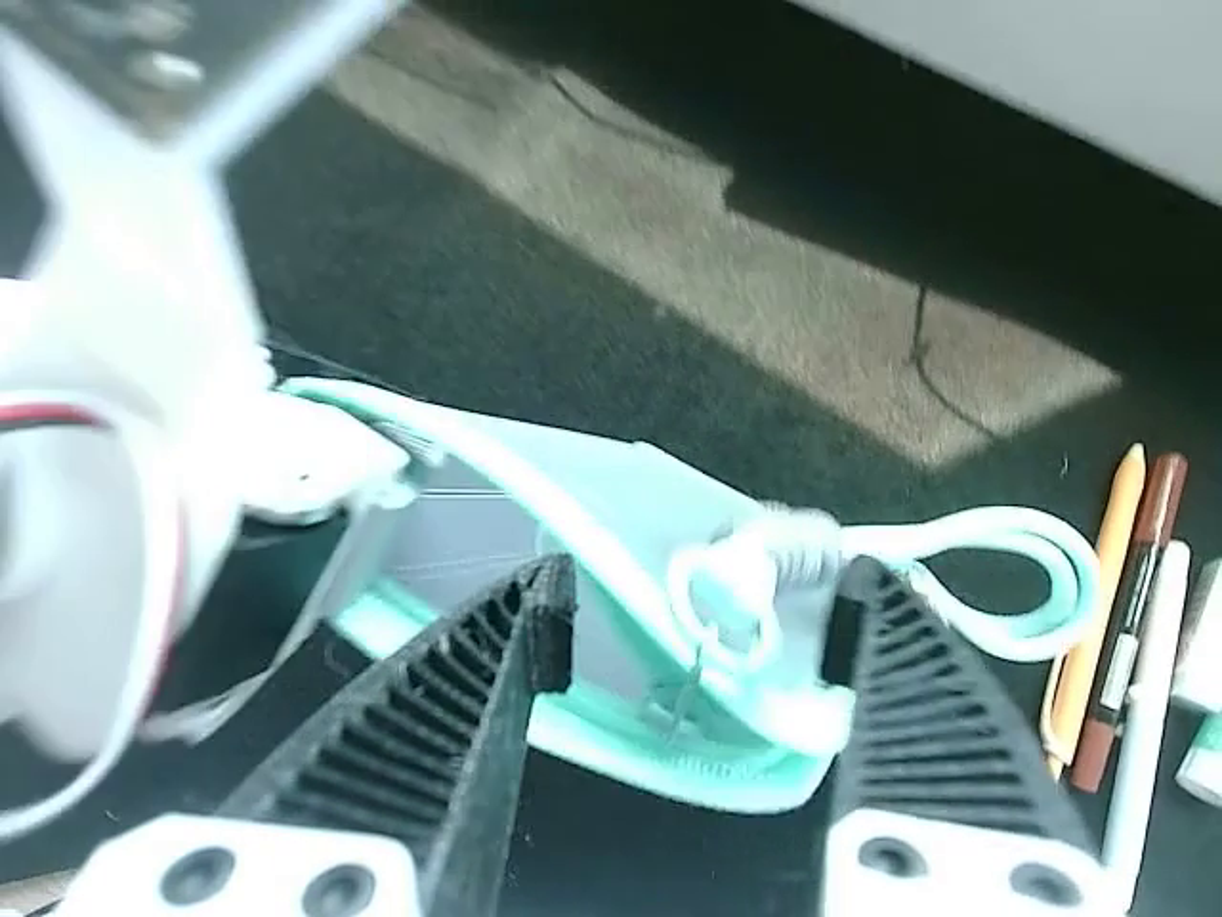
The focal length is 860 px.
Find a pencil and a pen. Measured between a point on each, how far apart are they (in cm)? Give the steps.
Pencil: pixel (1066, 696), depth ≈ 32.6 cm
Pen: pixel (1159, 501), depth ≈ 34.2 cm
Gap across the image ≈ 8.6 cm
Depth gap = 34.2 - 32.6 = 1.6 cm
Straight-line distance = √(gap across the image² + depth gap²) = √(8.6² + 1.6²) = 8.7 cm
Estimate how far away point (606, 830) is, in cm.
32.5
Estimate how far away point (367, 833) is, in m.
0.084
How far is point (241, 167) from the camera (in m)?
0.415
